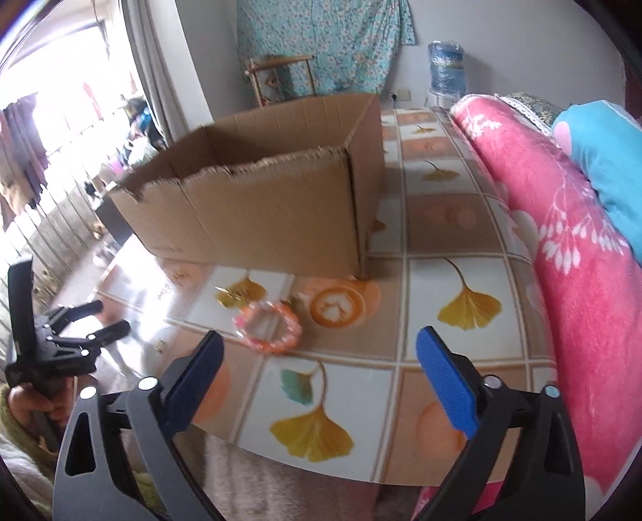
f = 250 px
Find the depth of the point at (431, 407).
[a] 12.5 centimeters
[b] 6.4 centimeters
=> [a] 12.5 centimeters
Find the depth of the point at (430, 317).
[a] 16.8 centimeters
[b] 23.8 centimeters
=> [a] 16.8 centimeters
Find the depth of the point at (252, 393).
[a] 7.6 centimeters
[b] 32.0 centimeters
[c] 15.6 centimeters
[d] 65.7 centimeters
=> [c] 15.6 centimeters
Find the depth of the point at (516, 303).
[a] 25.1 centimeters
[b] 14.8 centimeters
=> [b] 14.8 centimeters
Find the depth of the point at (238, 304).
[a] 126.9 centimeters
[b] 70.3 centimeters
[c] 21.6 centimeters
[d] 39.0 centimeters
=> [c] 21.6 centimeters
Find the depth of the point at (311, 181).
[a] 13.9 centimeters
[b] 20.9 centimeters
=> [a] 13.9 centimeters
